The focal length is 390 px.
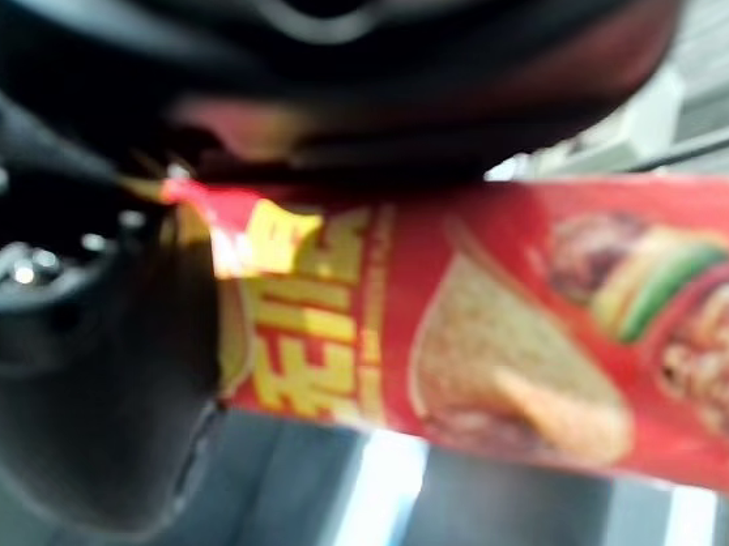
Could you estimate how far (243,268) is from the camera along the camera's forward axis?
8.6 cm

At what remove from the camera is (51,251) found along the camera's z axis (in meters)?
0.066

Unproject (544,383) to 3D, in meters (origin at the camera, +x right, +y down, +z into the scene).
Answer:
(0.035, 0.022, 0.078)

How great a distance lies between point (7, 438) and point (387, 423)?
0.242ft

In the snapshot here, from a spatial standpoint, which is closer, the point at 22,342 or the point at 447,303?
the point at 22,342

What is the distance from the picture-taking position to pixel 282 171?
78mm

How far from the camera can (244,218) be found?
85mm

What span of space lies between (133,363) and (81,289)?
17mm

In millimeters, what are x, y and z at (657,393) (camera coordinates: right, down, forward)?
(54, 22, 74)

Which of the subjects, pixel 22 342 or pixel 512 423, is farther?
pixel 512 423

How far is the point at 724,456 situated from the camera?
0.072 meters

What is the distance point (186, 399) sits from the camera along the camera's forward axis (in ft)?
0.274

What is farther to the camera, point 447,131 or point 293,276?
point 293,276

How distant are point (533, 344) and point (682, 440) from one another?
0.031 m

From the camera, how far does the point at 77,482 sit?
0.078m

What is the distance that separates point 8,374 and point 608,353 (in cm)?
10.5

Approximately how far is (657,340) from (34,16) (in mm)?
106

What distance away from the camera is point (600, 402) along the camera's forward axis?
0.251 feet

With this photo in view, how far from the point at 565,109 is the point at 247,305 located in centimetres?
7.1

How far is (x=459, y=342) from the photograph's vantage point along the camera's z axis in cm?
8.1

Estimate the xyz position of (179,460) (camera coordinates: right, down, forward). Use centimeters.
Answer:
(-4.1, 4.2, 8.6)
